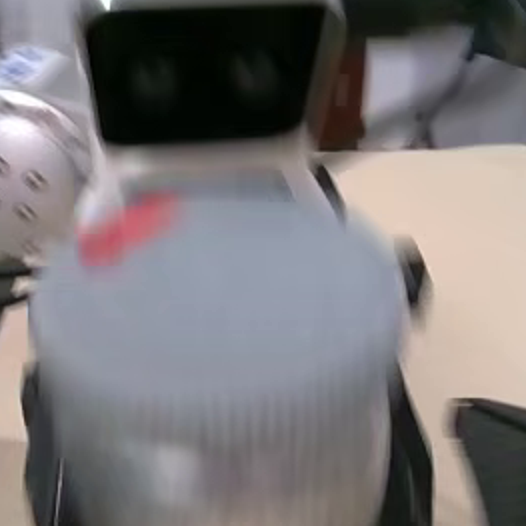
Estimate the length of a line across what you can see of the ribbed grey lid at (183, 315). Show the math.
Real size ≈ 4.2 cm
Opposite edges: (33, 333), (403, 291)
Size in the image = √((403 - 33)² + (333 - 291)²) = 372 px
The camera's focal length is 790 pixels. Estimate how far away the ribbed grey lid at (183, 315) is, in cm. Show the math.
Distance from the camera = focal length · real size / size in the image = 790 · 4.2 / 372 = 8.9 cm
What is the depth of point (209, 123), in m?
0.143
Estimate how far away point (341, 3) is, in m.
0.120
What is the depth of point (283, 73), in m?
0.129
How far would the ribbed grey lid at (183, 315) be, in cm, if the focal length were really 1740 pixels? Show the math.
Distance from the camera = focal length · real size / size in the image = 1740 · 4.2 / 372 = 19.6 cm
